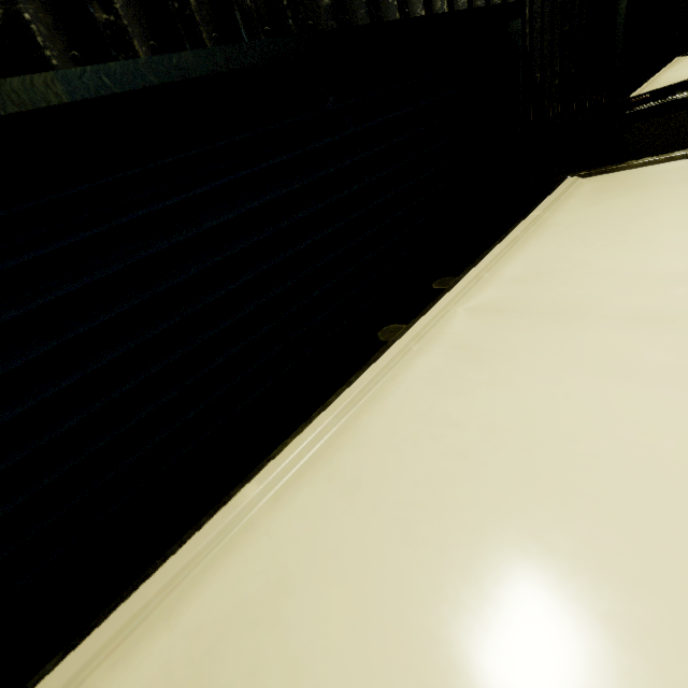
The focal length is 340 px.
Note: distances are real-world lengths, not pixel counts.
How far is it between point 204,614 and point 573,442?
67 cm

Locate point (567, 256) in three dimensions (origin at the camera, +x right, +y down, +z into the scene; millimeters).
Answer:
(732, -288, 1129)

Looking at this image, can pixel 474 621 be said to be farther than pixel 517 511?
No

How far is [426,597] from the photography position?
47 cm

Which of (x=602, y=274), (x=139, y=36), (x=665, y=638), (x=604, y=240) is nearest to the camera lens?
(x=665, y=638)

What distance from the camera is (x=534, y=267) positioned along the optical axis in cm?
115

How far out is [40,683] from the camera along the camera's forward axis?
542 millimetres

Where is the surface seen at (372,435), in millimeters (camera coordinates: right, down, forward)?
(63, 203, 760)

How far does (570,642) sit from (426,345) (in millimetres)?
684

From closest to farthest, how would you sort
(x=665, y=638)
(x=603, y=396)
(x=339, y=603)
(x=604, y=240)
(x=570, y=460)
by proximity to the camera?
(x=665, y=638)
(x=339, y=603)
(x=570, y=460)
(x=603, y=396)
(x=604, y=240)

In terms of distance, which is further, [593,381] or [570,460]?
[593,381]

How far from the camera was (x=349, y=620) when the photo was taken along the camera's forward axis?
0.48 meters

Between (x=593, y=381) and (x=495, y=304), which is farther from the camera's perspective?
(x=495, y=304)

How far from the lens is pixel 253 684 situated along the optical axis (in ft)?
1.50

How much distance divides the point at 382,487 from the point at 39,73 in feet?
3.12

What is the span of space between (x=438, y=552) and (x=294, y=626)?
0.23 meters

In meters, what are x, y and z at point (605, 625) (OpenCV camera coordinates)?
(0.29, 0.32, 0.39)

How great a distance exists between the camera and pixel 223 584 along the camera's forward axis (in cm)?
59

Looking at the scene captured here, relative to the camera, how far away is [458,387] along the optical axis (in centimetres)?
79

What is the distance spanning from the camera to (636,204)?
49.9 inches

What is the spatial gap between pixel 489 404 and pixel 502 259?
0.77m

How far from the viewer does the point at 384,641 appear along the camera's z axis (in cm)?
45

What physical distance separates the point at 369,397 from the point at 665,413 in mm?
561
